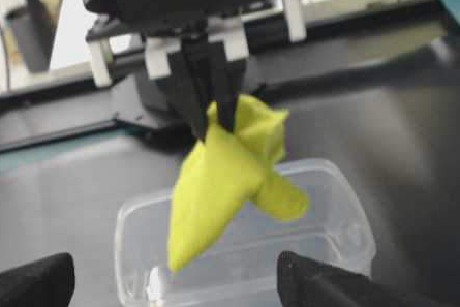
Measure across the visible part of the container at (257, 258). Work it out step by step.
Physical size ≈ 19.0 cm
Endpoints: (118, 289), (371, 233)
Size in the image = √((371 - 118)² + (289 - 233)²) = 259 px
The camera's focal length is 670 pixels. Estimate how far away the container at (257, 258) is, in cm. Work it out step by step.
Depth = focal length · physical size / size in the image = 670 · 19.0 / 259 = 49.2 cm
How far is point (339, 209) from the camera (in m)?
0.55
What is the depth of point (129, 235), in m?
0.58
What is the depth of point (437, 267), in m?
0.55
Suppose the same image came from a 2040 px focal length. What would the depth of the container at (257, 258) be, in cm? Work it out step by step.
Depth = focal length · physical size / size in the image = 2040 · 19.0 / 259 = 149.7 cm
